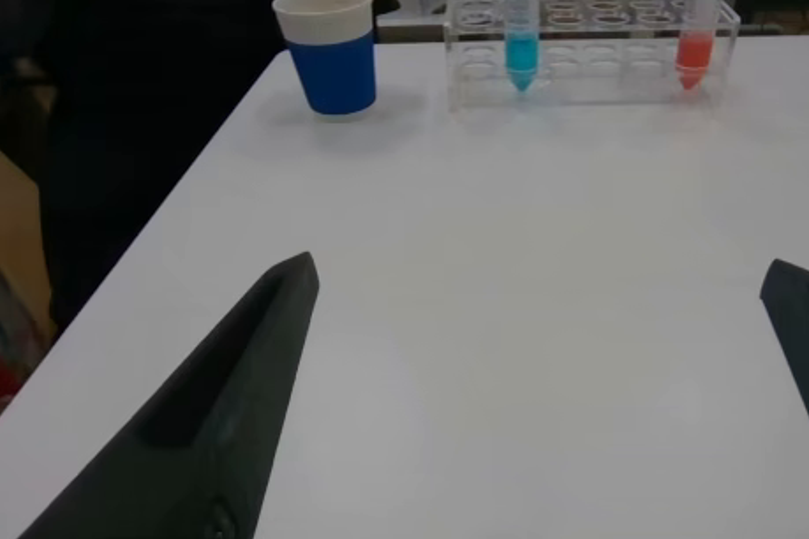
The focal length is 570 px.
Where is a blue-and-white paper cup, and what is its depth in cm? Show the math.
Position in the image: (326, 23)
Edges: (291, 54), (372, 47)
Size in the image = √((372 - 291)² + (54 - 47)²) = 81 px
True size ≈ 6.3 cm
Depth = focal length · true size / size in the image = 570 · 6.3 / 81 = 44.3 cm
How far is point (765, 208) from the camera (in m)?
0.383
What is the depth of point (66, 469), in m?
0.252
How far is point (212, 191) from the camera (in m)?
0.413
